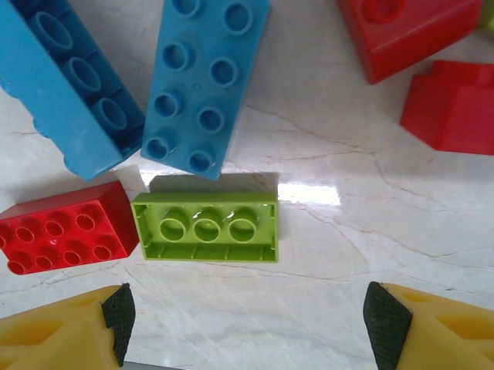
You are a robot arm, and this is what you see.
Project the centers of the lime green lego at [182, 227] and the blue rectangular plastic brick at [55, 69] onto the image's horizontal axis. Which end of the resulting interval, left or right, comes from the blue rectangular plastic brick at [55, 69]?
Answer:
Left.
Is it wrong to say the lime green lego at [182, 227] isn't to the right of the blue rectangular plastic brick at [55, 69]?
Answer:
Yes.
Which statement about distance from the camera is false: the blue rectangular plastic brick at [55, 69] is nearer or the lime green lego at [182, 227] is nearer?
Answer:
The lime green lego is nearer.
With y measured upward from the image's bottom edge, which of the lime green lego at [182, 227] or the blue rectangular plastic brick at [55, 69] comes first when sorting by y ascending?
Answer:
The lime green lego.
